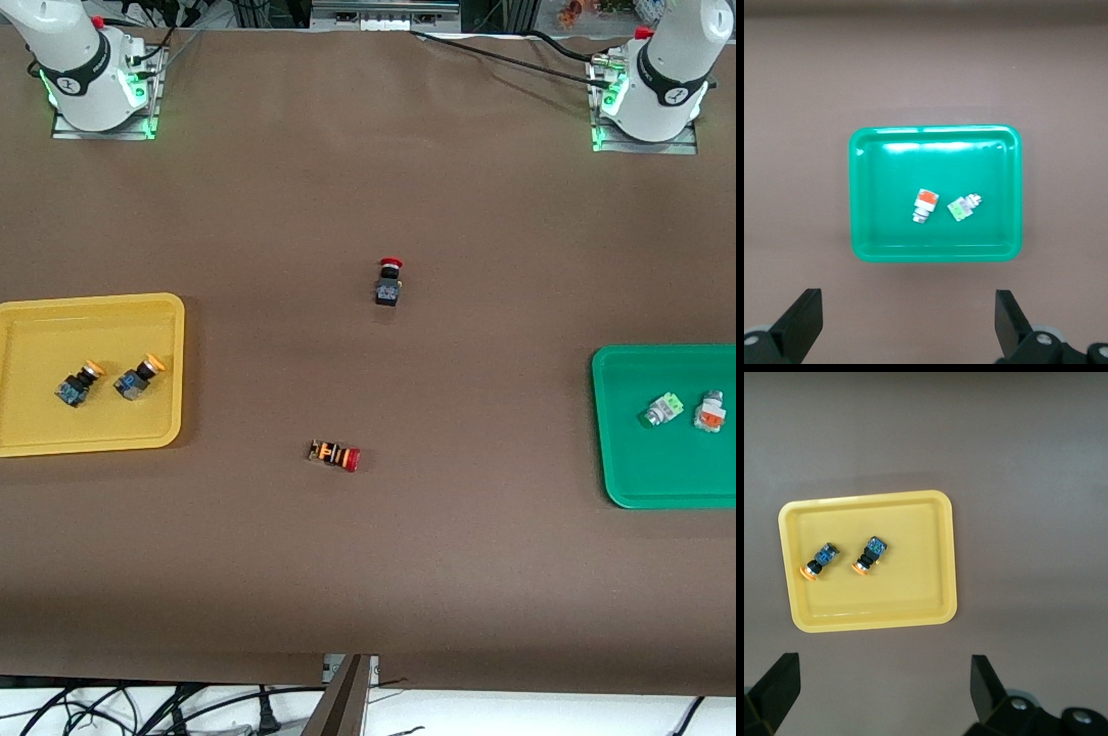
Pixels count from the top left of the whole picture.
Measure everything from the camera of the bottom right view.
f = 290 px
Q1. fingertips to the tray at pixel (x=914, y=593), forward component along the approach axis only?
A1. 44.2cm

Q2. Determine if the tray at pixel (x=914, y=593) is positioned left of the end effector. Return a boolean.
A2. false

